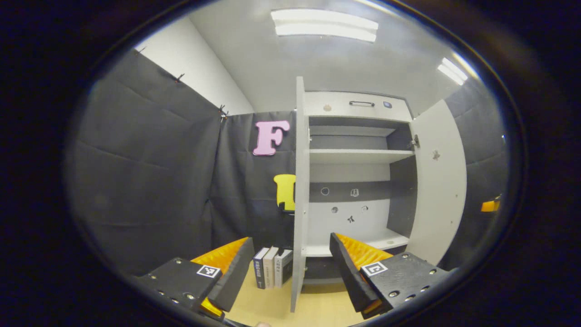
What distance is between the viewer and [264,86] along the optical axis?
50.7cm

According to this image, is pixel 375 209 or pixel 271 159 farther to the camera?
pixel 271 159

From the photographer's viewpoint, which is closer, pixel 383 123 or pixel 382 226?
pixel 383 123

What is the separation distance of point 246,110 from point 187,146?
17.83 inches

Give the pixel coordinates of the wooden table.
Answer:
(317,313)

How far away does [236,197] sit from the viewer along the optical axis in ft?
0.77

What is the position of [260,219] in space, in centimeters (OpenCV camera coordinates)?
(-4.7, 10.0, 21.9)

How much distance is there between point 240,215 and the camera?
0.23m

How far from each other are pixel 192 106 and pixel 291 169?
0.792 ft

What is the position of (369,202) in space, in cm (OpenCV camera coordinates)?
(10.4, 5.5, 16.3)

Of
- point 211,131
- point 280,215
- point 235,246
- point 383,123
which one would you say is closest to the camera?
point 235,246

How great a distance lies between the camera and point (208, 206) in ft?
0.77

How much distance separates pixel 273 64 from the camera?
0.38 meters

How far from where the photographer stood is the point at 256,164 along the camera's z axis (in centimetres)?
24.1

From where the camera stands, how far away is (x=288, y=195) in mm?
220

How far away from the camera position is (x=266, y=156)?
0.24m

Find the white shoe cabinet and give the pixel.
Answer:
[359, 156]

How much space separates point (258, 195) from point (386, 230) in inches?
8.10

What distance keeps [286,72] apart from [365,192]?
0.51 metres
